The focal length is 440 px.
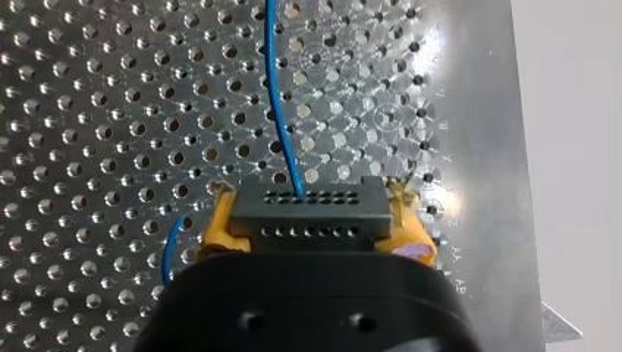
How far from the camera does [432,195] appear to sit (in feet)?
0.889

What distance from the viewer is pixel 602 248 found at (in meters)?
0.285

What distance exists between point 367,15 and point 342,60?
0.031 meters

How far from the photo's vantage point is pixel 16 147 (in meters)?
0.262

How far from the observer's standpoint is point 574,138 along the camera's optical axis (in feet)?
0.917

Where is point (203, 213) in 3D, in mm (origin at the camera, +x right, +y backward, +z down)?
(-65, -267, 20)

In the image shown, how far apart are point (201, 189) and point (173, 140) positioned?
34 millimetres

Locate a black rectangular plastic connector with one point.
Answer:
(308, 204)

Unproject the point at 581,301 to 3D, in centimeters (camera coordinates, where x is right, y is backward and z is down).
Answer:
(17.8, -28.8, 7.9)

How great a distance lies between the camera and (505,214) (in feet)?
0.895

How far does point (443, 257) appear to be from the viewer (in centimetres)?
27.2

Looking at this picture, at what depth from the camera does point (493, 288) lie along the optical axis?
0.274 meters

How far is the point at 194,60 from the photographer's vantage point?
268 millimetres

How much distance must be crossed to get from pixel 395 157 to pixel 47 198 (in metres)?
0.211

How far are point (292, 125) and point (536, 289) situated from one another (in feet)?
0.597
